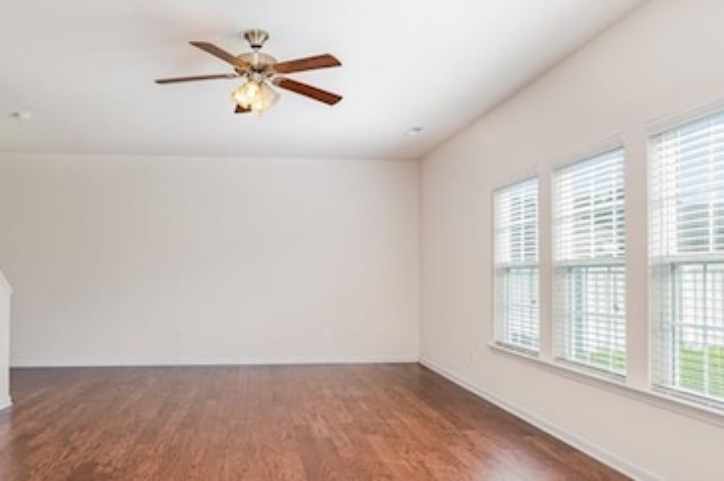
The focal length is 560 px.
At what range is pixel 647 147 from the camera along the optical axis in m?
3.17

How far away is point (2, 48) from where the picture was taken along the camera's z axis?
11.2ft

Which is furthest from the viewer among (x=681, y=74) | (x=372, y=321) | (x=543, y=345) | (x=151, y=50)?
(x=372, y=321)

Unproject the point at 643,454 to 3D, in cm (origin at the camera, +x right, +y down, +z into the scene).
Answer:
(148, 114, 308)

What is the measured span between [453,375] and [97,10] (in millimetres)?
4763

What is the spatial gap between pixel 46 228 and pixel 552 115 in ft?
18.8

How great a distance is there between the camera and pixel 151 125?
5337 millimetres

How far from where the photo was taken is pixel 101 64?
3.75m

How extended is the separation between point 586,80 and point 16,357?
6624 millimetres

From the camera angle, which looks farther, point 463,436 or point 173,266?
point 173,266

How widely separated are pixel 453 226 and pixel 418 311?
5.14 feet

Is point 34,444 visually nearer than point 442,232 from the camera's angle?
Yes

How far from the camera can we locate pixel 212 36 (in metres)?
3.36

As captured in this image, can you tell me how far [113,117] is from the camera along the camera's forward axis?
504 centimetres

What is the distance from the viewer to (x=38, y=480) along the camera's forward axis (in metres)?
2.77

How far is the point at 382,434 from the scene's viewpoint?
3.87 meters

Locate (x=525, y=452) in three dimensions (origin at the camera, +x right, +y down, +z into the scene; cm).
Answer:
(101, 134, 356)

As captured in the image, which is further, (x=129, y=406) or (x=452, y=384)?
(x=452, y=384)

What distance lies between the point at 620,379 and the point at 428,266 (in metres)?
3.73

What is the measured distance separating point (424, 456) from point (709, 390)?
59.9 inches

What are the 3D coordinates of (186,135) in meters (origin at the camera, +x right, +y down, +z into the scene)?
(-1.86, -1.10, 5.75)

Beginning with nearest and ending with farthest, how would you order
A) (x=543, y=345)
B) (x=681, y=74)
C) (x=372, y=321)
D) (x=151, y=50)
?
(x=681, y=74) → (x=151, y=50) → (x=543, y=345) → (x=372, y=321)

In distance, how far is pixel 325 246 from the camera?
23.3 ft
